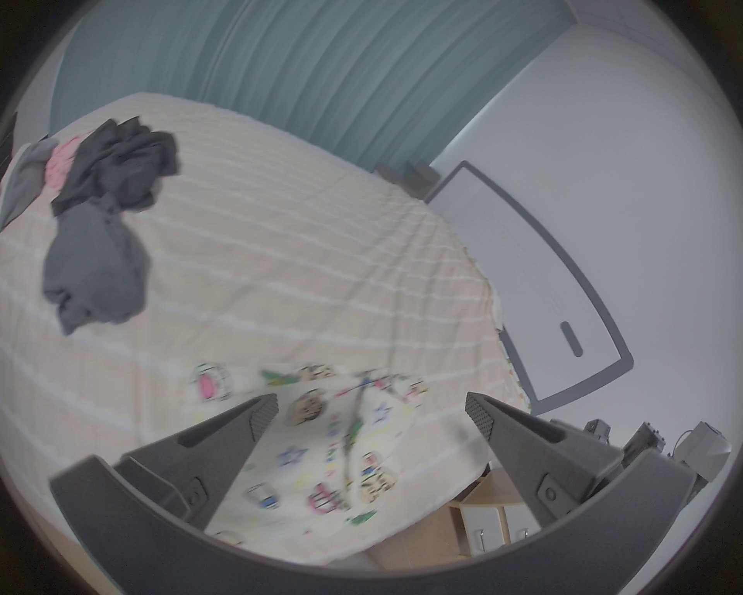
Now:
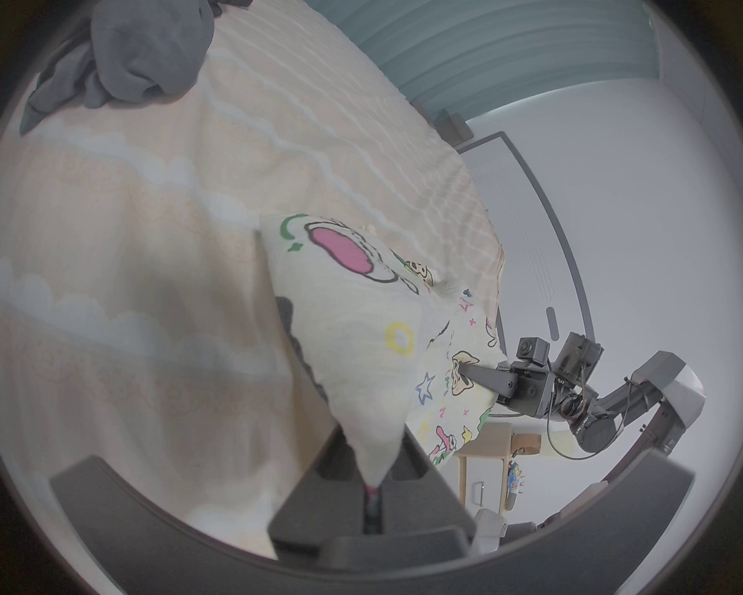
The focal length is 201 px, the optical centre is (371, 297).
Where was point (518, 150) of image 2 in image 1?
[483, 172]
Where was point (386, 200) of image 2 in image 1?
[298, 314]
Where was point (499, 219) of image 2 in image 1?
[486, 249]
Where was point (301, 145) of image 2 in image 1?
[215, 310]
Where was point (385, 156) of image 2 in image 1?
[307, 267]
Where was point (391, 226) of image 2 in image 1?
[301, 337]
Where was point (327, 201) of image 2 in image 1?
[234, 345]
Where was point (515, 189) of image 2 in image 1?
[492, 212]
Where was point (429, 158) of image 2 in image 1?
[385, 226]
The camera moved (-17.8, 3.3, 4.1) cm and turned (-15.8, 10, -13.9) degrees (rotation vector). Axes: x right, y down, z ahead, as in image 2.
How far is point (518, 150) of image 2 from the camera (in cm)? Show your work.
Match in image 1: (483, 172)
Lens distortion: too large to triangulate
Depth: about 89.4 cm
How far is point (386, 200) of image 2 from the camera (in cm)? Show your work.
Match in image 1: (298, 314)
Lens distortion: small
Corrected for the turn = (298, 314) rotated by (15.8, -10, 13.9) degrees = (257, 232)
Parallax in x = 257 - 386 = -129 px
Pixels from centre = 257 - 371 = -114 px
Depth = (focal length * move right - pixels from centre * move ahead) / parallax = (201 * (-17.8) - (-114) * 4.1) / (-129) = (-3577.8 - (-467.4)) / (-129) = -3110.4 / (-129) = 24.1 cm
